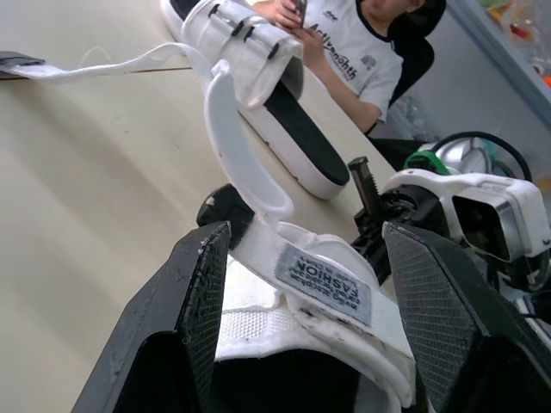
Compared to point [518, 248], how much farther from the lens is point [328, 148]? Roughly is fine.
166 mm
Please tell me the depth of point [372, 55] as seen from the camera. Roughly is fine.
1098 mm
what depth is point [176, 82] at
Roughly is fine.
285 mm
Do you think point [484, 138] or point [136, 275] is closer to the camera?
point [136, 275]
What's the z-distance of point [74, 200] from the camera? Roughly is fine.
159 mm
